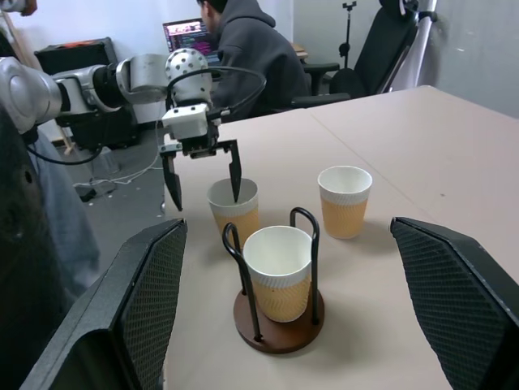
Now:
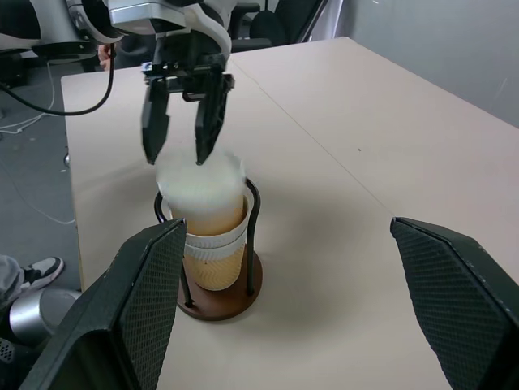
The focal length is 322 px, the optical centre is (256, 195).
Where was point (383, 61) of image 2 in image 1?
[470, 106]
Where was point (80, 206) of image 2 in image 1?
hidden
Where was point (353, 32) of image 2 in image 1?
[437, 80]
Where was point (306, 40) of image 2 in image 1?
[387, 91]
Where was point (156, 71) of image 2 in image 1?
moved
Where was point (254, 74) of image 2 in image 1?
[331, 124]
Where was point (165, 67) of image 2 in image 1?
moved
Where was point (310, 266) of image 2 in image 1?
[381, 309]
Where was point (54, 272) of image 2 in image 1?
hidden
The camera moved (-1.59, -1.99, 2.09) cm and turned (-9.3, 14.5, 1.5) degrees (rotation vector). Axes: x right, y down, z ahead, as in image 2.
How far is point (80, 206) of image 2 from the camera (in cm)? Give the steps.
In image 1: hidden, so can't triangulate
Depth ≈ 43.7 cm
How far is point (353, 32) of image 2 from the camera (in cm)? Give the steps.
In image 1: (437, 80)
Lens distortion: small
Corrected for the turn = (437, 80) rotated by (9.3, -14.5, -1.5) degrees = (346, 29)
Disparity in x = 346 - 353 = -7 px, too small to triangulate
Depth ≈ 110.9 cm
